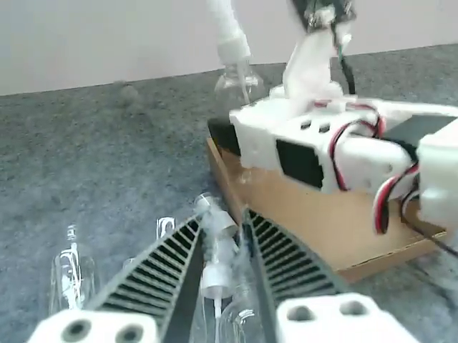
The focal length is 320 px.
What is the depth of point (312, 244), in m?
0.26
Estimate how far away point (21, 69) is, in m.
0.39
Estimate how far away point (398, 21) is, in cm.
45.8
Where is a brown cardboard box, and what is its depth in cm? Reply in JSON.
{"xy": [333, 223], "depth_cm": 27.4}
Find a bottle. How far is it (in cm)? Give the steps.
Location: (75, 281)
Edge pixels: (51, 269), (96, 272)
Size in pixels = sqrt((96 - 51)**2 + (272 - 269)**2) = 45 px
Actual size ~ 3.5 cm
Distance = focal length * actual size / size in pixels = 320 * 3.5 / 45 = 24.9 cm
